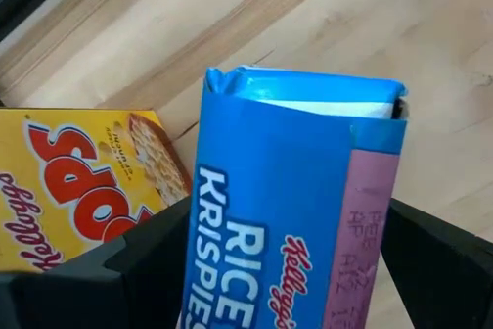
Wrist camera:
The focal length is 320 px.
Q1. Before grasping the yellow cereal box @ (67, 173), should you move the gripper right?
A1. no

